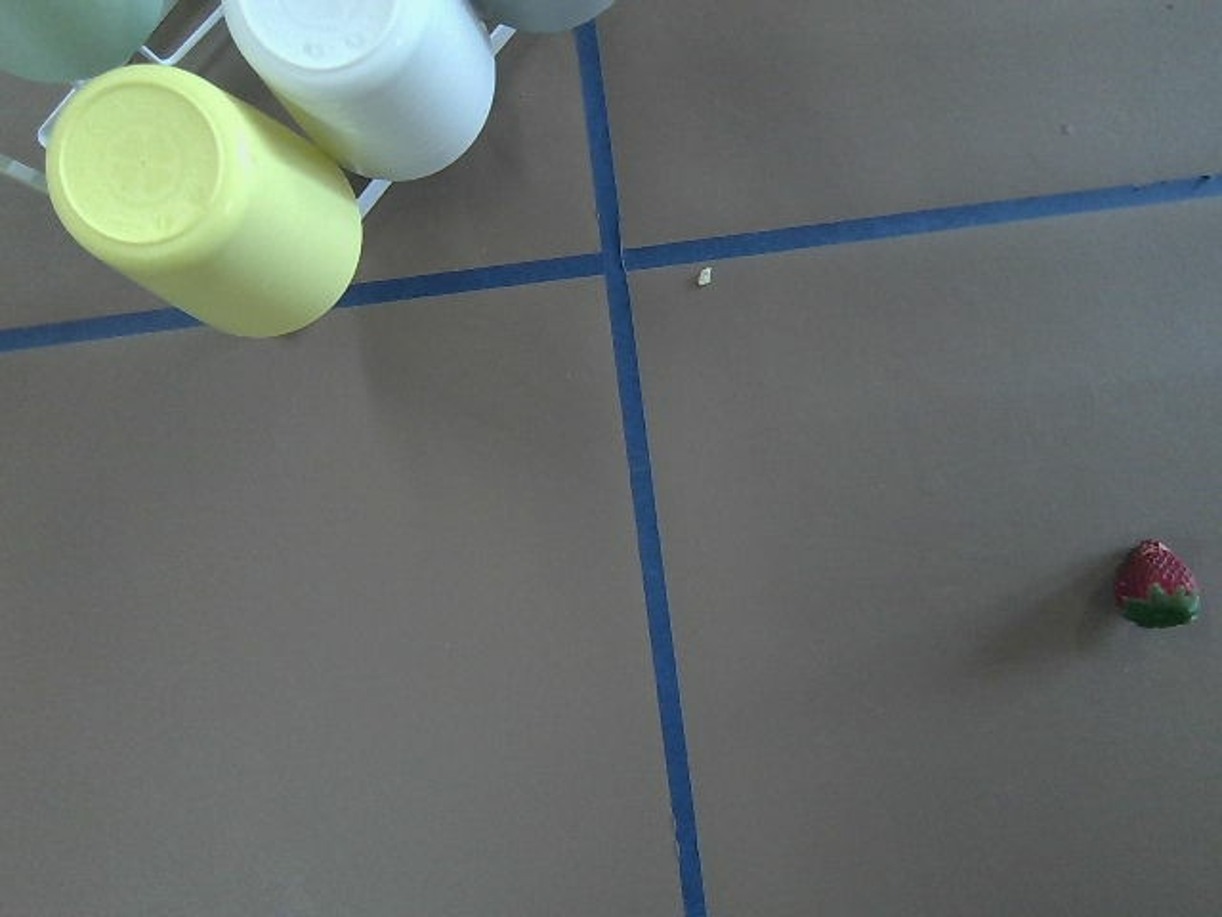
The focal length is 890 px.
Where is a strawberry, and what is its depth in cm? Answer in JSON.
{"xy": [1156, 583], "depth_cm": 36.5}
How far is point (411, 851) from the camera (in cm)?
39.6
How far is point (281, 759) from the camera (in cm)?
39.6
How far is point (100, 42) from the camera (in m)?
0.31
